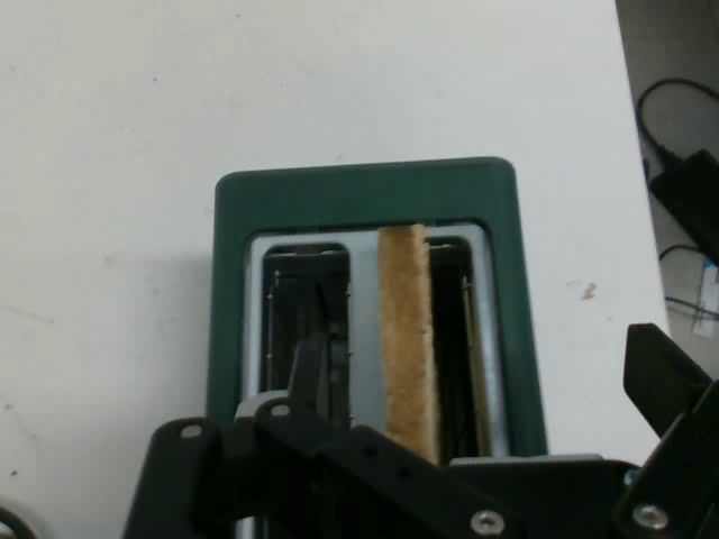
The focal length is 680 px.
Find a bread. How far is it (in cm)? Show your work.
Pixel: (404, 337)
Endpoints: (382, 347), (432, 344)
Span in pixels = √((432 − 382)² + (347 − 344)²) = 50 px
True span ≈ 1.6 cm
Depth = focal length × true span ÷ span in pixels = 680 × 1.6 ÷ 50 = 21.8 cm
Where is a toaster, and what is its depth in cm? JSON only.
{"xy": [365, 185], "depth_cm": 28.6}
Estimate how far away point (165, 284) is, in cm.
45.1
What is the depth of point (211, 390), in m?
0.260
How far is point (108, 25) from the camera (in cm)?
53.3
